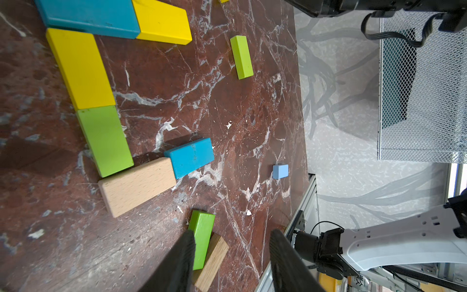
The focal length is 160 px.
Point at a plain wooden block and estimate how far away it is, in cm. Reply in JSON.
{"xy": [137, 185], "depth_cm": 14.5}
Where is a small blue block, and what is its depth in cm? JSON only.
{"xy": [192, 155], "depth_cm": 19.1}
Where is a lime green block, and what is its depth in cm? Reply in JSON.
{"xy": [99, 121], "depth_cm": 12.6}
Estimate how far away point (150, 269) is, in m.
0.17
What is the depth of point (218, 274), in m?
0.25
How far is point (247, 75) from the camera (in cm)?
28.1
